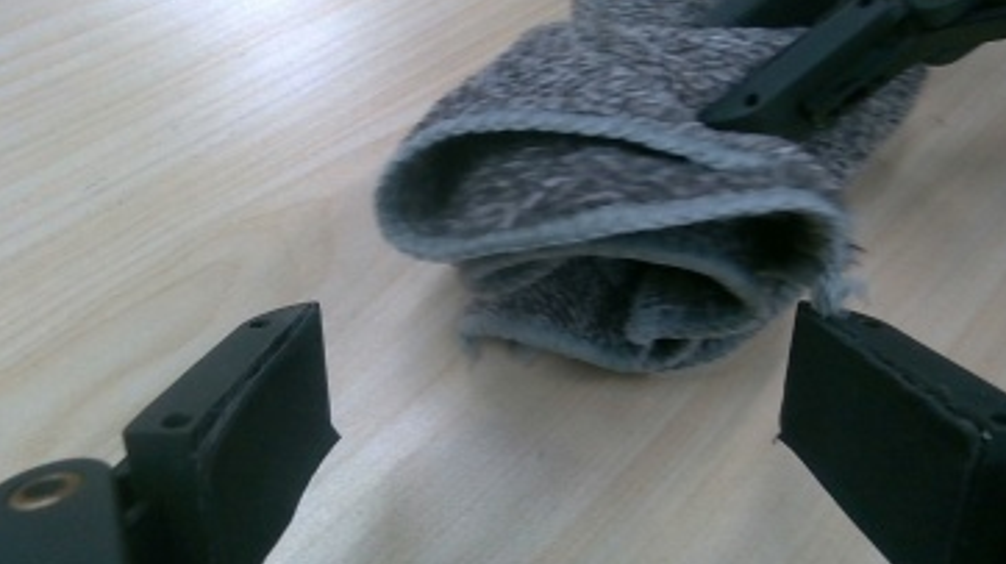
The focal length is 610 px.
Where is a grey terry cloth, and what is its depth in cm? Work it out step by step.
Position in the image: (523, 209)
Opposite edges: (432, 109), (853, 253)
Size in pixels = √((853 − 432)² + (253 − 109)²) = 445 px
Physical size ≈ 7.6 cm
Distance from the camera = focal length × physical size ÷ size in pixels = 610 × 7.6 ÷ 445 = 10.4 cm
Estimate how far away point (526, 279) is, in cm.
13.4
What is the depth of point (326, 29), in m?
0.207
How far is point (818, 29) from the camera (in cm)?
12.2
